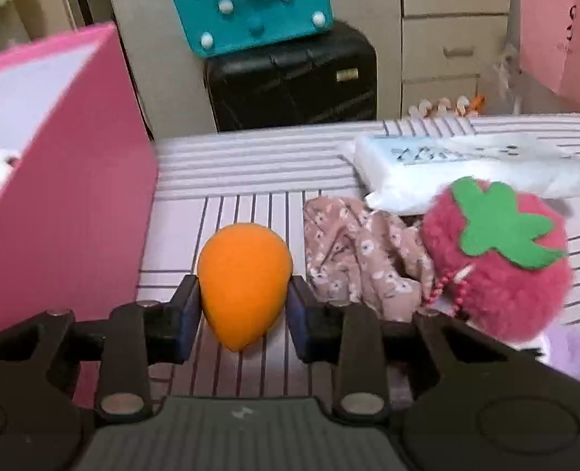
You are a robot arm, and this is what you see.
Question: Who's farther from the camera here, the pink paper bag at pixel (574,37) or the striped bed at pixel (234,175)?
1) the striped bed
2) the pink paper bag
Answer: 2)

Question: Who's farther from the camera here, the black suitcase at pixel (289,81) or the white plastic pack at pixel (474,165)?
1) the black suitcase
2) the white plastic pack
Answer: 1)

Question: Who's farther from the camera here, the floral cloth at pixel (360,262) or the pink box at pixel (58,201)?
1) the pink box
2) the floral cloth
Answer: 2)

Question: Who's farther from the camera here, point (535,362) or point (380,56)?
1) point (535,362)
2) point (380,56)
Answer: 2)

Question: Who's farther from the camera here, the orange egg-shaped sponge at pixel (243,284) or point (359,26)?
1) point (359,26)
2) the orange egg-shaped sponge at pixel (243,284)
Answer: 1)

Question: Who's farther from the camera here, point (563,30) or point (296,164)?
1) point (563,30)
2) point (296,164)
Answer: 1)

